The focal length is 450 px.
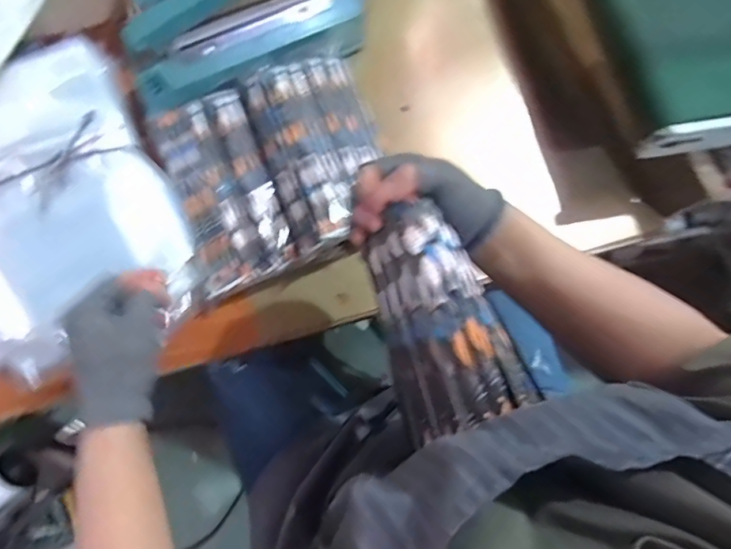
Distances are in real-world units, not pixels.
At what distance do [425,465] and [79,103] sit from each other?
575 millimetres

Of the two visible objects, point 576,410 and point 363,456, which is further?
point 363,456

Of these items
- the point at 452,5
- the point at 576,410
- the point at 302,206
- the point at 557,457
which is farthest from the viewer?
the point at 452,5

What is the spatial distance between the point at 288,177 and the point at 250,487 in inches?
13.97

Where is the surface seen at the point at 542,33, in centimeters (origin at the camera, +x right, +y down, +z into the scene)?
(25.5, -35.2, 68.8)

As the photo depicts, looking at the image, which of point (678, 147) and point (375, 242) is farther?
point (678, 147)

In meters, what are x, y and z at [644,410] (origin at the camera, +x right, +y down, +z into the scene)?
(0.152, 0.075, 0.265)

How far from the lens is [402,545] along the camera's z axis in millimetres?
232

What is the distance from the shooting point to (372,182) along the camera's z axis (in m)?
0.35

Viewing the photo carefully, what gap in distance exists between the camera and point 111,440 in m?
0.30

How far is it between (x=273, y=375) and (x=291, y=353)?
0.04 meters

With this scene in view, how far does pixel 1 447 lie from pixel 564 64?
115.4 cm

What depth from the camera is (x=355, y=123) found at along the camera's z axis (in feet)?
1.78

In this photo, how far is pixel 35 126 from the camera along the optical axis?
0.51 meters

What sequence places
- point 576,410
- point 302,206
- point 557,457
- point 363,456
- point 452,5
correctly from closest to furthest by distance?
point 557,457 → point 576,410 → point 363,456 → point 302,206 → point 452,5

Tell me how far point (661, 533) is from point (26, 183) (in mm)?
584

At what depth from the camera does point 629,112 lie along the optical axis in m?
0.60

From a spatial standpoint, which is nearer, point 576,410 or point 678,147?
point 576,410

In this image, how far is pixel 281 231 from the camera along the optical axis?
49.9 cm

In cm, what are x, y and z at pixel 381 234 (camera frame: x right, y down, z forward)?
(1.1, -3.1, 35.4)

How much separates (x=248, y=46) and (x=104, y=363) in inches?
16.44

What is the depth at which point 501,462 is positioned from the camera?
0.771 ft

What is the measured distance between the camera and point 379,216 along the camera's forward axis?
0.35m
